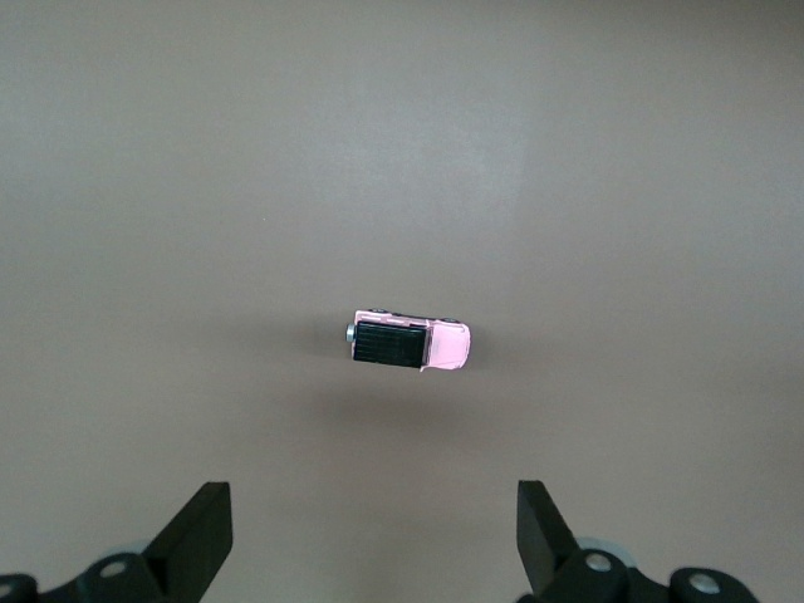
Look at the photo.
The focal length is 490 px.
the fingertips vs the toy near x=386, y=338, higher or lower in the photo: lower
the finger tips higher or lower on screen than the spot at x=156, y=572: higher
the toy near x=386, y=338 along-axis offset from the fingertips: 0.33 m
